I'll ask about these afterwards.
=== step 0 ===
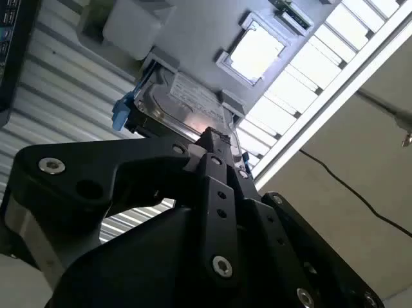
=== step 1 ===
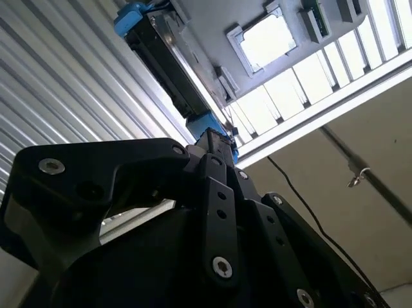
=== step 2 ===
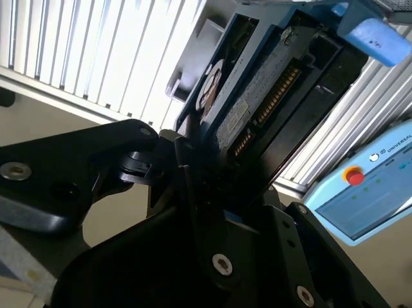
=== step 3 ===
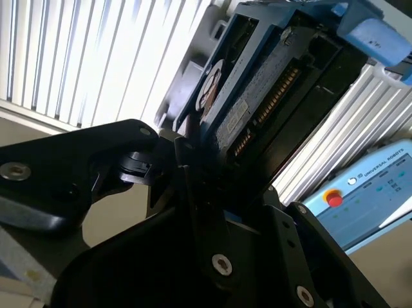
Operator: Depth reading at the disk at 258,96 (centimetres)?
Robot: roughly 10.3 cm
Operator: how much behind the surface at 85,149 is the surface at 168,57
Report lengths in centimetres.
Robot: roughly 32.8 cm
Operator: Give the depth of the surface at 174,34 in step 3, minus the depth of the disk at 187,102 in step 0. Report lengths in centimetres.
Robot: 16.5 cm
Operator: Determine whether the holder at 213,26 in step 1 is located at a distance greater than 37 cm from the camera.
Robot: no
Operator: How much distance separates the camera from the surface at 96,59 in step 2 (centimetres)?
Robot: roughly 41.0 cm
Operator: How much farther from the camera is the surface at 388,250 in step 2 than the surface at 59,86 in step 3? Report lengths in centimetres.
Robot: 149.2 cm
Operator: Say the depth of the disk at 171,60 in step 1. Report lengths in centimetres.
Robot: roughly 15.3 cm
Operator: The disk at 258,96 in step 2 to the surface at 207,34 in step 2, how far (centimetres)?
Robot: roughly 32.6 cm
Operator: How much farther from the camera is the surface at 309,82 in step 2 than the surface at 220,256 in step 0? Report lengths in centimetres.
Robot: 2.0 cm
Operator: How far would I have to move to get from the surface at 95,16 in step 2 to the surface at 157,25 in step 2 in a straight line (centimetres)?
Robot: roughly 9.3 cm
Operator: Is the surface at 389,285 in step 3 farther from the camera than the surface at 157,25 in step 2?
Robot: yes
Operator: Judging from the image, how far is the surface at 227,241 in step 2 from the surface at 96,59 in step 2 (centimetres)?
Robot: roughly 42.5 cm
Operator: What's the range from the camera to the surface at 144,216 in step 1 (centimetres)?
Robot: roughly 43.5 cm
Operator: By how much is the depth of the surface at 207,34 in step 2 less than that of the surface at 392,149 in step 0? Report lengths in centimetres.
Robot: 69.8 cm
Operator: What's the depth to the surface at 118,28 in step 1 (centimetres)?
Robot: roughly 13.4 cm
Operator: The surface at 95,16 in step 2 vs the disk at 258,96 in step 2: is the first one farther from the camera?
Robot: yes
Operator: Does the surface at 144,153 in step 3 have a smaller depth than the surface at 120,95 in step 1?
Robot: yes
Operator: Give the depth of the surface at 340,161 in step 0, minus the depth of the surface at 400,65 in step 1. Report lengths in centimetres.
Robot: 82.2 cm
